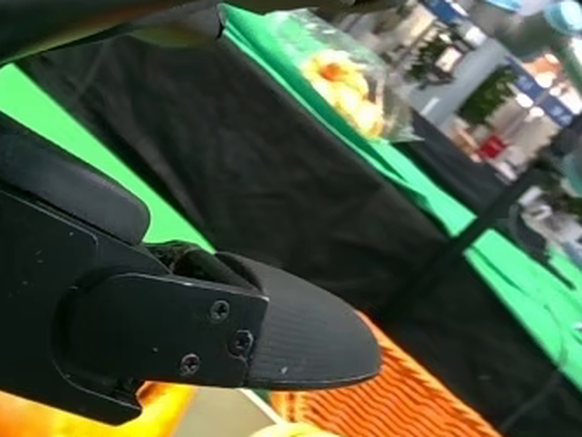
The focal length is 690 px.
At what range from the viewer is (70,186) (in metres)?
0.083

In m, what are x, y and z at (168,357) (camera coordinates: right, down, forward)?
(-0.016, 0.018, 0.091)

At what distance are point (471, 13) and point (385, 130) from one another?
559 mm

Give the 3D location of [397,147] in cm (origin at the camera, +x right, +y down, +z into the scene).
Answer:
(18.4, -12.3, 118.4)

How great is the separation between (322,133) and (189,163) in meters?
0.199

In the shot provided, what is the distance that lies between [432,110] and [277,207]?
2.902 feet

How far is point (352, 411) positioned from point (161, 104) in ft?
1.966

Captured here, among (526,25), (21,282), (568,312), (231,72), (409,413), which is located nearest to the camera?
(21,282)

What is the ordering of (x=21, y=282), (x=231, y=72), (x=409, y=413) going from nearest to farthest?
1. (x=21, y=282)
2. (x=409, y=413)
3. (x=231, y=72)

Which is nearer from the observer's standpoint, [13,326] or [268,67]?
[13,326]

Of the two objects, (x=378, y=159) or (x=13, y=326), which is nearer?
(x=13, y=326)

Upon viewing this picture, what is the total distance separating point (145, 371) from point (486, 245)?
3.400ft

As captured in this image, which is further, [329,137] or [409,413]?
[329,137]

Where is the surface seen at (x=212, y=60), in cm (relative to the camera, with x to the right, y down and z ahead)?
(-10.9, -21.9, 93.4)

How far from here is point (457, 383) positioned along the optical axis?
3.366 feet

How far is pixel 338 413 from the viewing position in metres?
0.501

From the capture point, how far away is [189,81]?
3.116ft

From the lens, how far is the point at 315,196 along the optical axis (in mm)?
987

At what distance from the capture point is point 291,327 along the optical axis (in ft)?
0.343

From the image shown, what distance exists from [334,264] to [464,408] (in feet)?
1.642

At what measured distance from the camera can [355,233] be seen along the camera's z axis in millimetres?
998

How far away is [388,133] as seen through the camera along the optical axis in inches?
43.71

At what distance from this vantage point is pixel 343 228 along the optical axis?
99.7 centimetres
